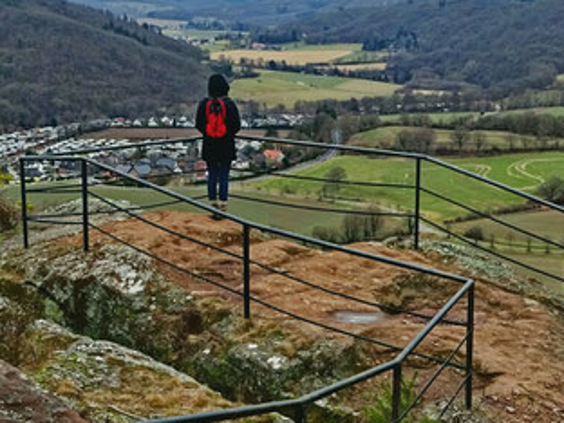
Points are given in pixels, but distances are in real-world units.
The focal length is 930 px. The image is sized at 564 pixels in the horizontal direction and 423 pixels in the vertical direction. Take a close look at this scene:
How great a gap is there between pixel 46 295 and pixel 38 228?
233cm

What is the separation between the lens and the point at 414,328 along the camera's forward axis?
8657 millimetres

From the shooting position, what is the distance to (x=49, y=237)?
1121 centimetres

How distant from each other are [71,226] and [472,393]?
5.91 meters

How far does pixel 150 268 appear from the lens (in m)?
9.64

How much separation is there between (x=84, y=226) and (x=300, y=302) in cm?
270

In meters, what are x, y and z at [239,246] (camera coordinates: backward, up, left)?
(-11.00, -0.41, 0.49)

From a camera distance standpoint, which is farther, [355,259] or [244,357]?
[355,259]

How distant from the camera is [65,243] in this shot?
35.1 ft

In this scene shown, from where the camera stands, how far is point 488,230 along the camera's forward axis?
135 feet

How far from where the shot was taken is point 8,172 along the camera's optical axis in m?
13.5

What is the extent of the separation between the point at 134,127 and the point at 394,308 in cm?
5948

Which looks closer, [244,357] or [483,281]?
[244,357]

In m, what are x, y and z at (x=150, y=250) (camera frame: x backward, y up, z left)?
(-10.28, -0.42, 1.42)

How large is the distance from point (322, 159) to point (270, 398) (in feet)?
163

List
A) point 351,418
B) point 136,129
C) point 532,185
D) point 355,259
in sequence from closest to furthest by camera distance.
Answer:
point 351,418 < point 355,259 < point 532,185 < point 136,129

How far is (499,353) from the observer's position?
329 inches

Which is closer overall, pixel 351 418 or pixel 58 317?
pixel 351 418

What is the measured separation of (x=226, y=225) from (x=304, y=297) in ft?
8.80

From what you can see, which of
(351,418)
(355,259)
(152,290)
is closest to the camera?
(351,418)

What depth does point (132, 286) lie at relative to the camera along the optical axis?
9375 mm

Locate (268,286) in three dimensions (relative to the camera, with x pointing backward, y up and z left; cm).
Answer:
(-958, -77, 13)

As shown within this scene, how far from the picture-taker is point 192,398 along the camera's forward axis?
7.10 meters
